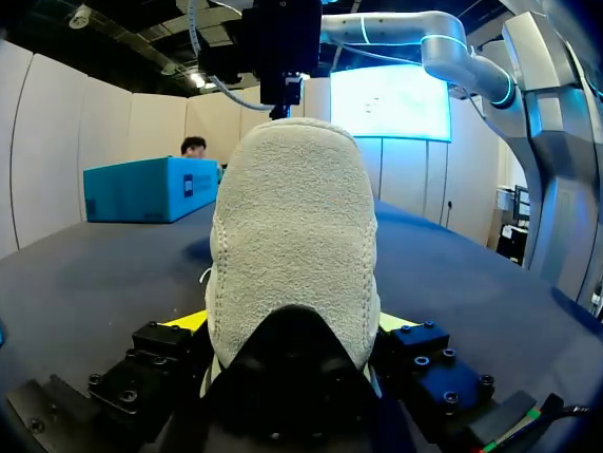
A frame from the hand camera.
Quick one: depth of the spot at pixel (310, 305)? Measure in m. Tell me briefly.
About 0.082m.
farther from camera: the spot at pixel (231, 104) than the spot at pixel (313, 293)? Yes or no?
Yes.
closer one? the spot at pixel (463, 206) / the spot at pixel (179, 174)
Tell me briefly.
I'd say the spot at pixel (179, 174).
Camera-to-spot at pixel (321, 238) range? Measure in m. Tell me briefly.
0.088m, roughly.
